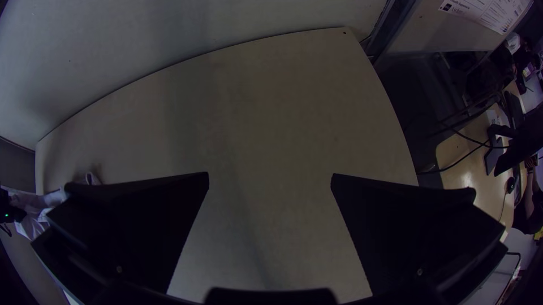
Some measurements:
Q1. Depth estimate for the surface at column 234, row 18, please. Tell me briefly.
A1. It's about 0.323m away.

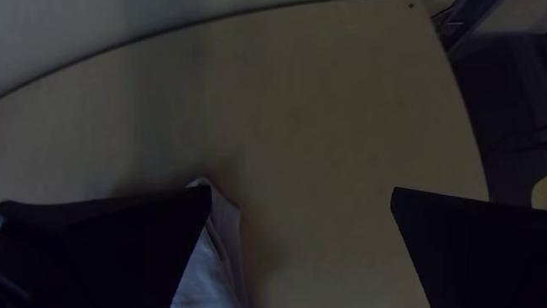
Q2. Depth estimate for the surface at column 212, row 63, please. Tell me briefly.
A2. It's about 0.323m away.

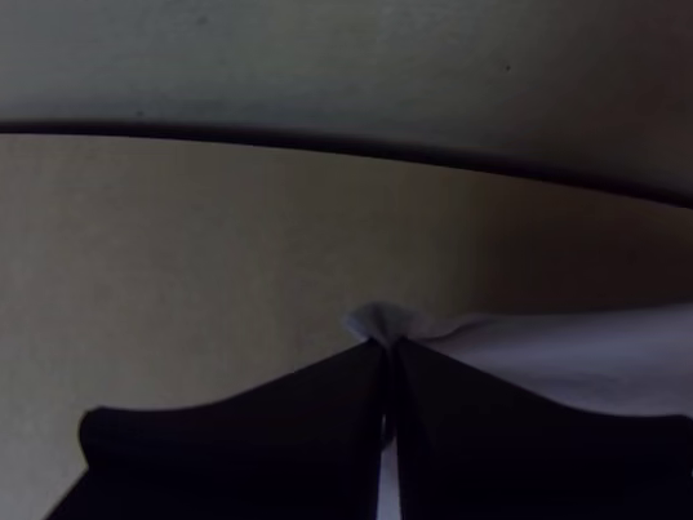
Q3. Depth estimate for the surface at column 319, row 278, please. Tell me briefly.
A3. It's about 0.186m away.

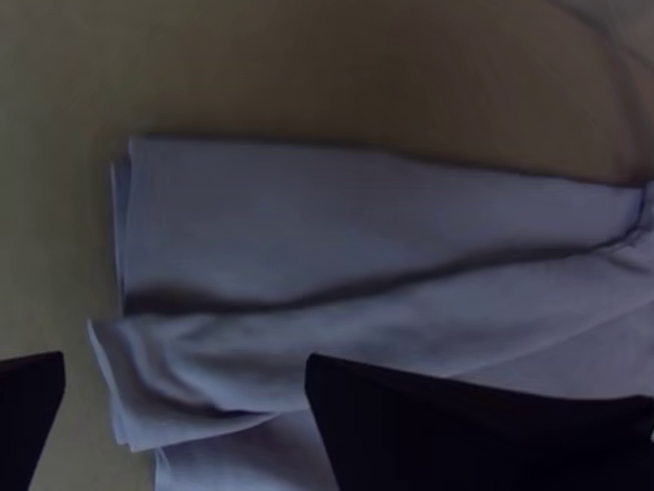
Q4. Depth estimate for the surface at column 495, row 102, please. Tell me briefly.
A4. It's about 0.330m away.

